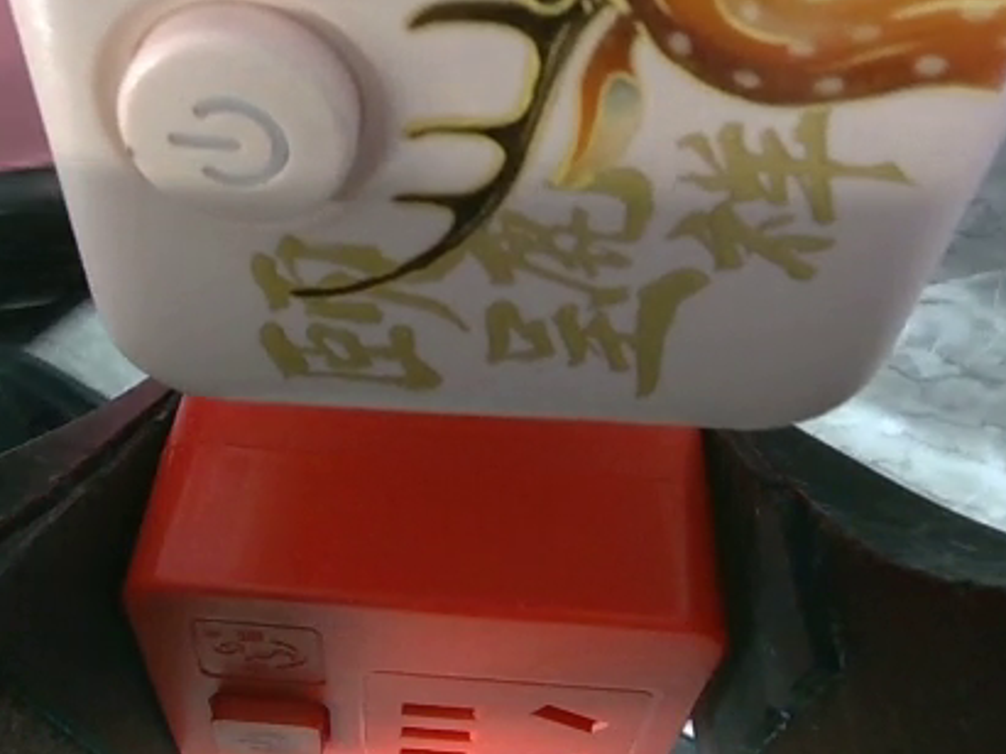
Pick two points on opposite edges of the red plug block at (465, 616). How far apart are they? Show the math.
Real size ≈ 5.7 cm
Edge pixels: (127, 596), (723, 632)
Apparent size = sqrt((723 - 127)^2 + (632 - 596)^2) = 597 px
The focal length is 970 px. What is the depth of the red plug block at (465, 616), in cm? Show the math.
Distance = focal length * real size / apparent size = 970 * 5.7 / 597 = 9.3 cm
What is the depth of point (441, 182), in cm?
6.4
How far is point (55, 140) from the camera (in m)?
0.067
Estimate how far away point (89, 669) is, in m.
0.087
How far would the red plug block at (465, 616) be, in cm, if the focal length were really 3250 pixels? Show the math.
Distance = focal length * real size / apparent size = 3250 * 5.7 / 597 = 31.0 cm
